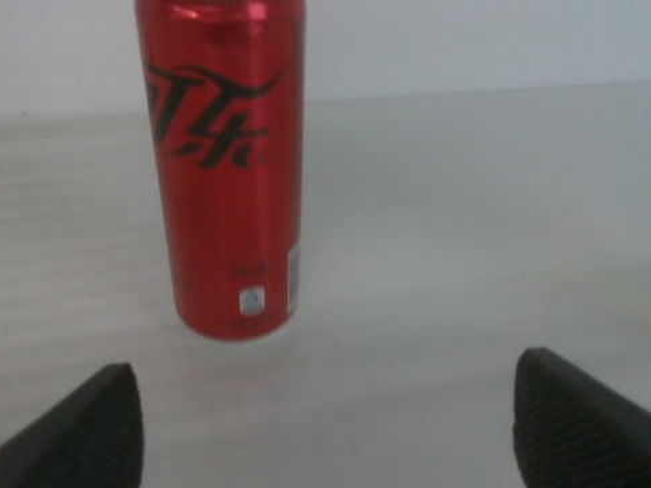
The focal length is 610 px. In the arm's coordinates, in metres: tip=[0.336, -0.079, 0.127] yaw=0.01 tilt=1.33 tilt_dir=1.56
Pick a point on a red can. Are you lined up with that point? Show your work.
Red can: pixel (223, 161)
Going straight down, the gripper lands: below the picture
Gap right in the picture ≈ -0.034 m
Gap up in the picture ≈ 0.111 m
Picture right, in the arm's axes = (cos(yaw), sin(yaw)) = (cos(0.01), sin(0.01)) = (1.000, 0.010)
Picture up, in the arm's axes = (-sin(yaw), cos(yaw)) = (-0.010, 1.000)
Move = gap right × picture right + gap up × picture up = -0.034 × (1.000, 0.010) + 0.111 × (-0.010, 1.000) = (-0.035, 0.111) m
Target = tip + move = (0.336, -0.079) + (-0.035, 0.111) = (0.301, 0.032) m
Distance to move = √((-0.035)² + 0.111²) = 0.116 m
Lined up (within 0.02 m)? 0.116 ≥ 0.02, so no
